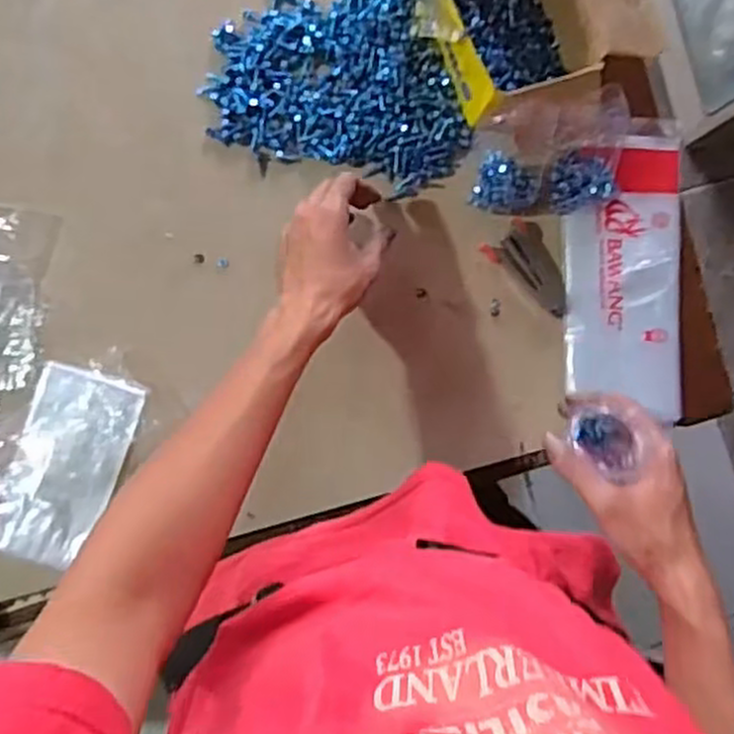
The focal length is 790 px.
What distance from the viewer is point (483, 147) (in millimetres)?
674

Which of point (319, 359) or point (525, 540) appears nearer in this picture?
point (525, 540)

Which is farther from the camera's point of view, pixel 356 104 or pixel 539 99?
pixel 356 104

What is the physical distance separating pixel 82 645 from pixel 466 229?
45.8cm

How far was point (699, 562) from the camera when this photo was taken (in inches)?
18.82

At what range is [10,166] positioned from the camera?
67.0 centimetres

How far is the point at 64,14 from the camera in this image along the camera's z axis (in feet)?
2.16

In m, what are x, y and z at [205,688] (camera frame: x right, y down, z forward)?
(-0.088, 0.179, 0.464)

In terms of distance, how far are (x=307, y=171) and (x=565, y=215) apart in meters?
0.23

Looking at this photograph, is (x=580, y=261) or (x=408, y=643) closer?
(x=408, y=643)

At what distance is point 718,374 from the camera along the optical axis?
699 millimetres

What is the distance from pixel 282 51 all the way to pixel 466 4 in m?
0.16

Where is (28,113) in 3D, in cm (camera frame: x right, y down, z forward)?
(-27.5, -21.1, 66.5)

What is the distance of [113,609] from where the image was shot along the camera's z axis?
39.2 cm

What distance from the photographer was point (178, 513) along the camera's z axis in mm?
442

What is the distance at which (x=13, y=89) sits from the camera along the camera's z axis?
0.66 meters

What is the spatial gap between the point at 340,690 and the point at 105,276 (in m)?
0.43

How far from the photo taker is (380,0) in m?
0.67

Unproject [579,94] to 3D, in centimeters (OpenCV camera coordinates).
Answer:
(17.1, -21.9, 60.4)

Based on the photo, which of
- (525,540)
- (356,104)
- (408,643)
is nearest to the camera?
(408,643)

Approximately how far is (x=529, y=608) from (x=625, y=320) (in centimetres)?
36.1

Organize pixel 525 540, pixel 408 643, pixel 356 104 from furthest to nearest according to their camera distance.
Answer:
1. pixel 356 104
2. pixel 525 540
3. pixel 408 643

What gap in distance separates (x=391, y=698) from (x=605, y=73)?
48.6 cm
